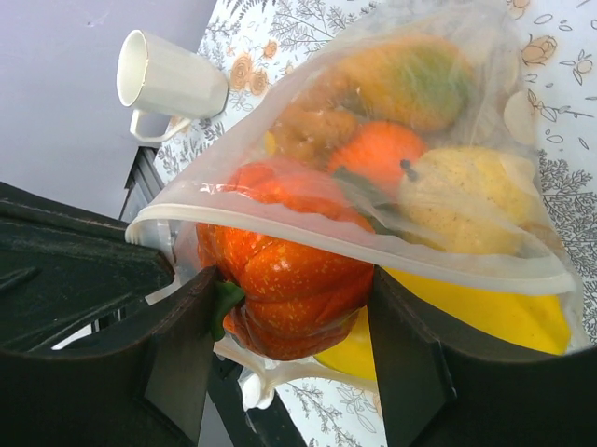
Q1. how far is the point at (229, 368) from the point at (198, 142) in real life
Give it in cm. Tell me briefly.
A1. Looks like 31.1 cm.

Q2. Could you check if the point at (198, 142) is closer to the camera than 70 cm?
A2. Yep.

Q3. Give me the range from the camera to the point at (332, 264). Give it in cm. Tell me briefly.
A3. About 11.7 cm from the camera.

